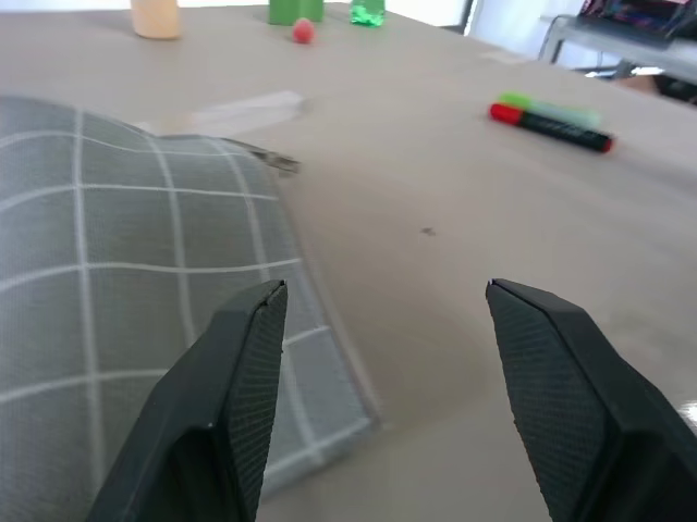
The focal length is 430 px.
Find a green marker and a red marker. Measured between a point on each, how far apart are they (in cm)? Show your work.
Green marker: pixel (586, 119), depth ~ 45.2 cm
Red marker: pixel (509, 114), depth ~ 45.5 cm
Difference across the image ~ 8.2 cm
Depth difference = 45.5 - 45.2 = 0.3 cm
Distance = sqrt(difference across the image**2 + depth difference**2) = sqrt(8.2**2 + 0.3**2) = 8.2 cm
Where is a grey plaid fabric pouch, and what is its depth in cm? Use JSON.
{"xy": [134, 228], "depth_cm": 15.9}
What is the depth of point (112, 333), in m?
0.128
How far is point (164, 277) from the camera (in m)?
0.157
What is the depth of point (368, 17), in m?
0.760
